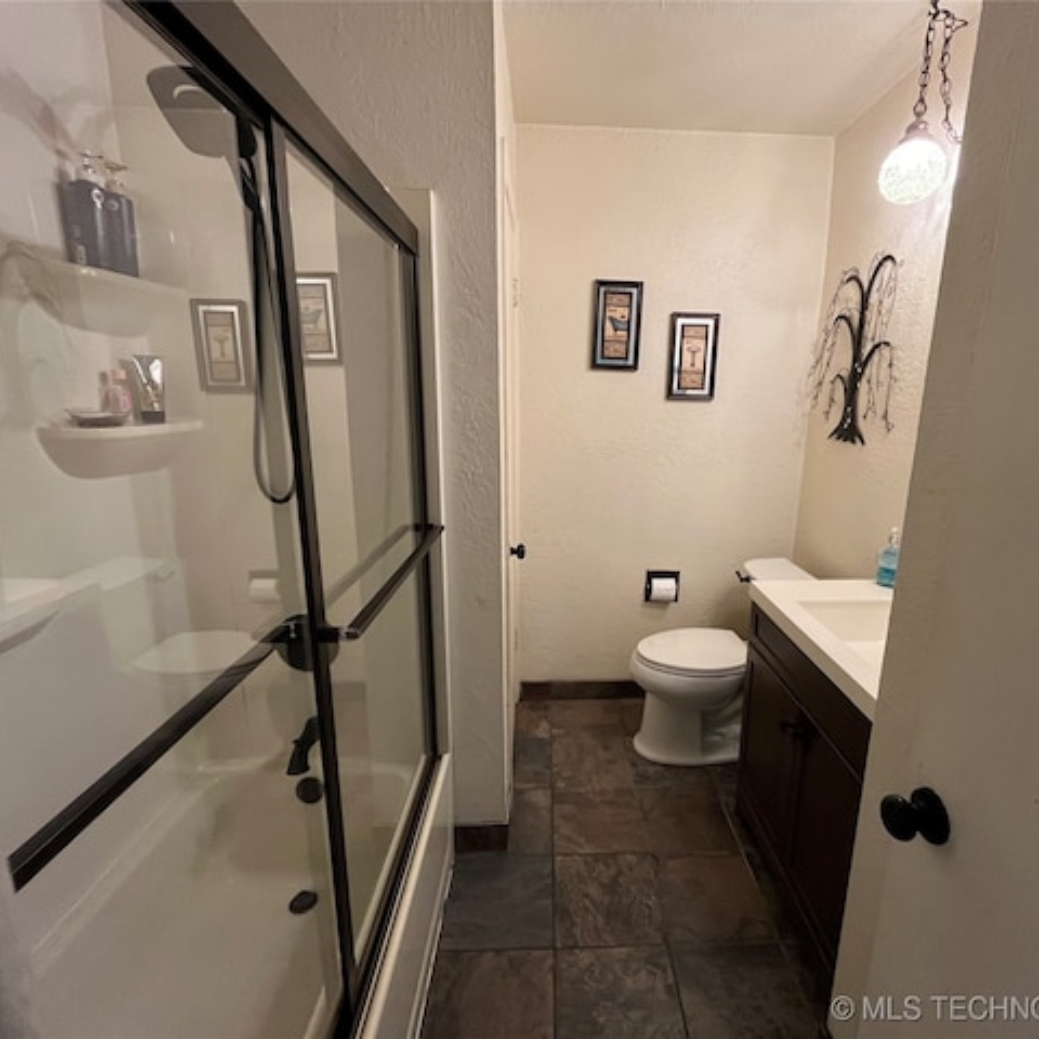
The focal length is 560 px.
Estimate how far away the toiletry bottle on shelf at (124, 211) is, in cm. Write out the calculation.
Endpoints: (119, 162), (125, 275)
Real span: about 22.8 cm
Apparent span = sqrt((125 - 119)^2 + (275 - 162)^2) = 113 px
Distance from the camera = focal length * real span / apparent span = 560 * 22.8 / 113 = 113.0 cm
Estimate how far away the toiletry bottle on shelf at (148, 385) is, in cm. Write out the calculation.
Endpoints: (144, 354), (148, 424)
Real span: about 15.2 cm
Apparent span = sqrt((148 - 144)^2 + (424 - 354)^2) = 70 px
Distance from the camera = focal length * real span / apparent span = 560 * 15.2 / 70 = 121.6 cm
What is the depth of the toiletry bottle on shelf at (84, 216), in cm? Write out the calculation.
Endpoints: (86, 155), (95, 268)
Real span: about 21.8 cm
Apparent span = sqrt((95 - 86)^2 + (268 - 155)^2) = 113 px
Distance from the camera = focal length * real span / apparent span = 560 * 21.8 / 113 = 108.0 cm
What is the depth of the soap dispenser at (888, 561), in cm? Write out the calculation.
Endpoints: (893, 527), (883, 587)
Real span: about 19.3 cm
Apparent span = sqrt((893 - 883)^2 + (587 - 527)^2) = 61 px
Distance from the camera = focal length * real span / apparent span = 560 * 19.3 / 61 = 177.2 cm
